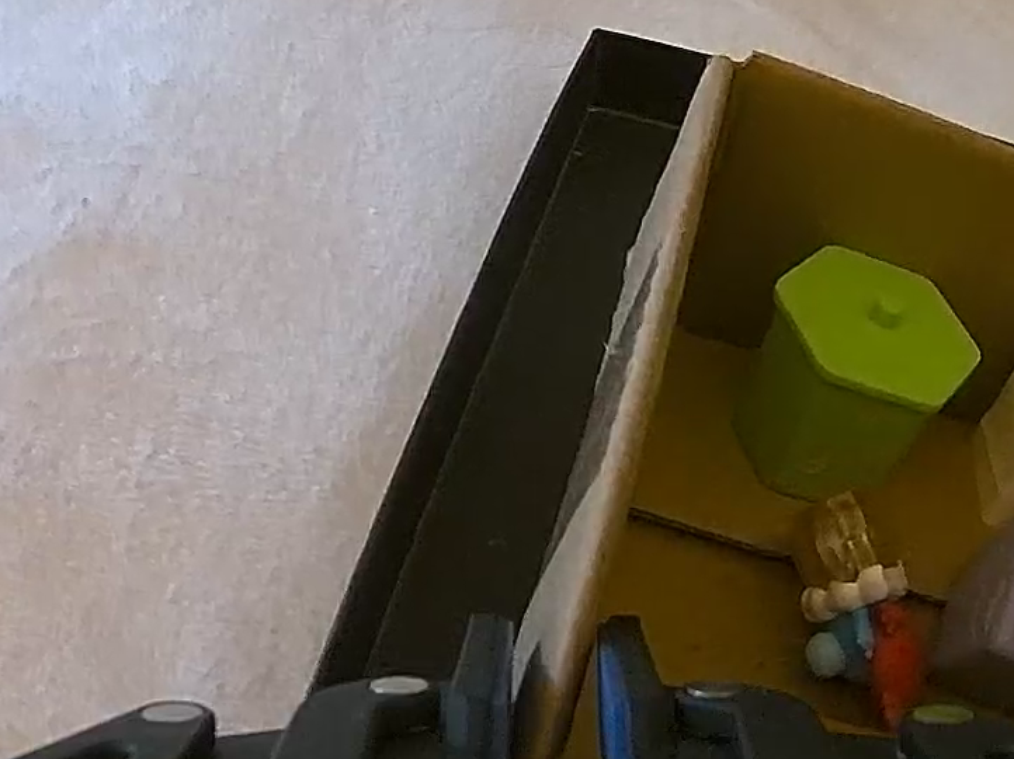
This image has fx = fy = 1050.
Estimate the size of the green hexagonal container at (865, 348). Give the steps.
Actual size ≈ 6.1 cm
Edges: (757, 473), (917, 274)
Size in the image = √((917 - 757)² + (473 - 274)²) = 255 px
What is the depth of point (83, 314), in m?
0.262
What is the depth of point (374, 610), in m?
0.212
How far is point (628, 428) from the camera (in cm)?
14.8
